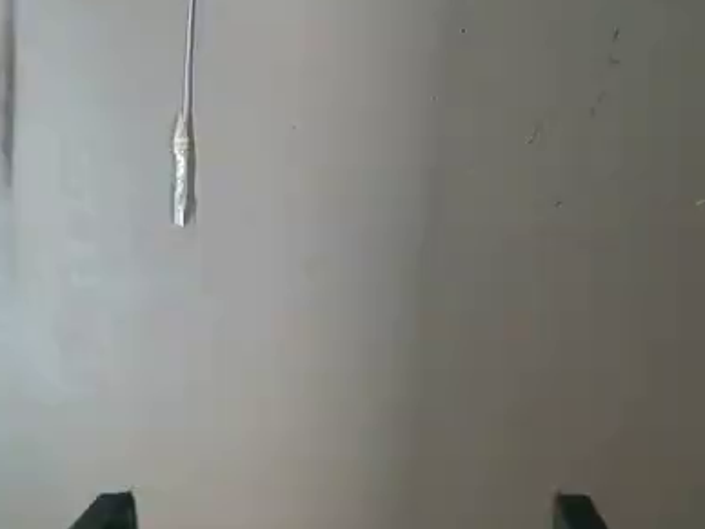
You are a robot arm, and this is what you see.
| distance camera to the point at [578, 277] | 57.1 centimetres |
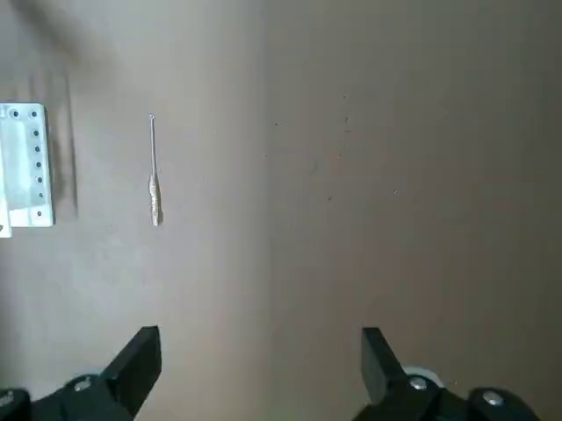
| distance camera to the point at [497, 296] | 59.4 centimetres |
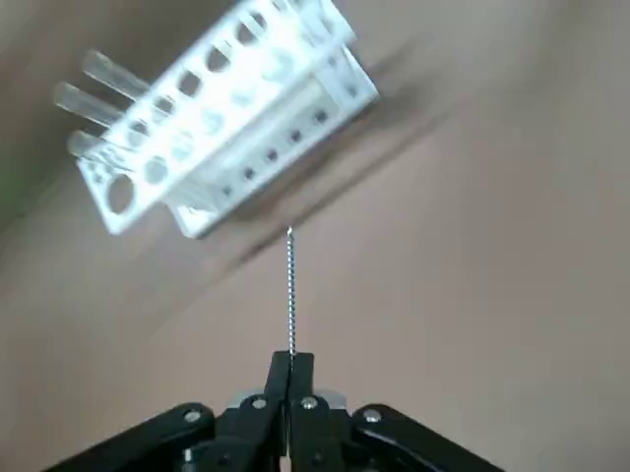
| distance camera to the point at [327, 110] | 30.8 centimetres |
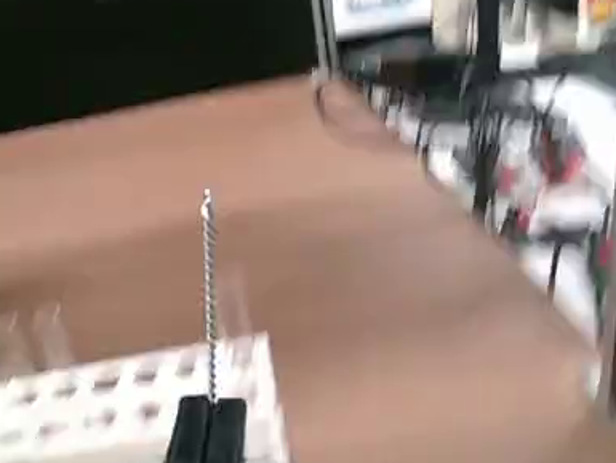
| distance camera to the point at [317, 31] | 143.3 centimetres |
